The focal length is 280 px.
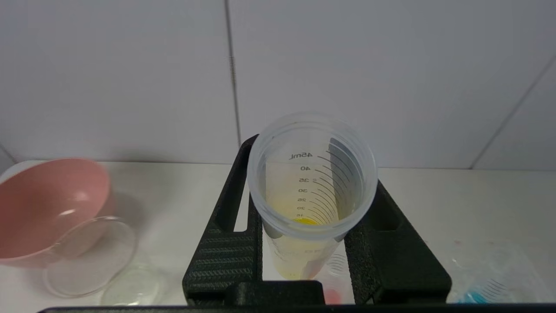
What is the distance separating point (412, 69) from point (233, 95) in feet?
0.777

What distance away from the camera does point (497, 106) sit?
0.393 m

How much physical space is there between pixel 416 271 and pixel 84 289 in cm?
40.9

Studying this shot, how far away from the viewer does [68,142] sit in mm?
458

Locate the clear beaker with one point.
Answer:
(89, 256)

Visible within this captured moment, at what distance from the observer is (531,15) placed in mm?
308

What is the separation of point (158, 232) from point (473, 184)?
508mm

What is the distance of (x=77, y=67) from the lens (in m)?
0.360

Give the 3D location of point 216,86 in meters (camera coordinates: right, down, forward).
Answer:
(-0.079, -0.092, 0.379)

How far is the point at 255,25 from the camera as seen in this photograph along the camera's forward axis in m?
0.320

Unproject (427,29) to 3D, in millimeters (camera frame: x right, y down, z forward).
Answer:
(176, -144, 320)

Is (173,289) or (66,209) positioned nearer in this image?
(173,289)

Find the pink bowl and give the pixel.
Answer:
(47,204)

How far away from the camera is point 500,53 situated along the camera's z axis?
1.109 feet

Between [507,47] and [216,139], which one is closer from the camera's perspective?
[507,47]

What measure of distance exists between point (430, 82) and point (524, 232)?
267mm

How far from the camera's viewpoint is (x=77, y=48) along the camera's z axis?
0.342 metres

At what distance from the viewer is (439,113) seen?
402 millimetres

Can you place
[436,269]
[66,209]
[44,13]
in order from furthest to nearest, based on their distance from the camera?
[66,209], [44,13], [436,269]
